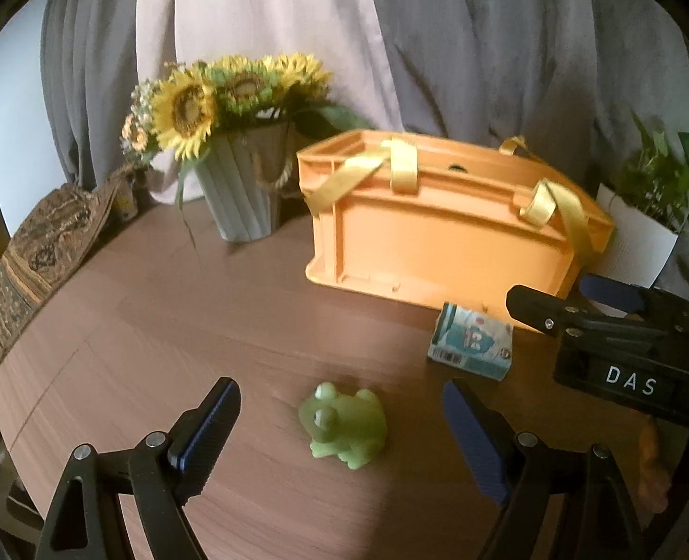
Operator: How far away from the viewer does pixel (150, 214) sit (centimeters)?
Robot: Estimated at 53.0 cm.
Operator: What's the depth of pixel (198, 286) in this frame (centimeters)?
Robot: Estimated at 32.0 cm.
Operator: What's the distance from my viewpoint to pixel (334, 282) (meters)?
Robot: 0.293 m.
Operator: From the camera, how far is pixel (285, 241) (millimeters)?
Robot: 399 mm or so.
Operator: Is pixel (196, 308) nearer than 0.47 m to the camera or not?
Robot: yes
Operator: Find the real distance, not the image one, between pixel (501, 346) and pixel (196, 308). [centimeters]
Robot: My estimate is 30.3 cm.
